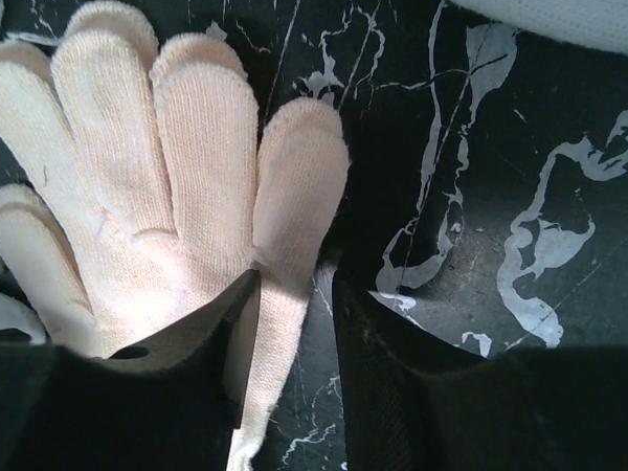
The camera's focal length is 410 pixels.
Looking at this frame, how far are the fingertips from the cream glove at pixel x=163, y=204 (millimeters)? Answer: 53 mm
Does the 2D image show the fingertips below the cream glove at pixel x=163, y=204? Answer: yes
